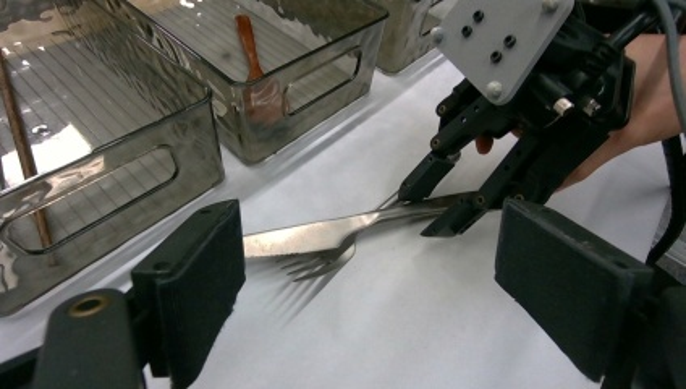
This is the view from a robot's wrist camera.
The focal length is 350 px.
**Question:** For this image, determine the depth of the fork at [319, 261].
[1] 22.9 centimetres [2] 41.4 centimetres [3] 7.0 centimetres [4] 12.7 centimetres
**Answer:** [1] 22.9 centimetres

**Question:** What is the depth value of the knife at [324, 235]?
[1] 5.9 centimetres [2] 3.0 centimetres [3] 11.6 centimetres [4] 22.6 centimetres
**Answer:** [4] 22.6 centimetres

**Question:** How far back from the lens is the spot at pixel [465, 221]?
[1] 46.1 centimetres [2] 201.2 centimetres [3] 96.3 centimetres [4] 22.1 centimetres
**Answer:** [4] 22.1 centimetres

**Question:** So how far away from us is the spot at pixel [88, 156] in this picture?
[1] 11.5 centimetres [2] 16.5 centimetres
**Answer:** [2] 16.5 centimetres

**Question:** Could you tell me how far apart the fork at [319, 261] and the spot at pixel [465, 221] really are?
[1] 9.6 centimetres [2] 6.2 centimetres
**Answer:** [1] 9.6 centimetres

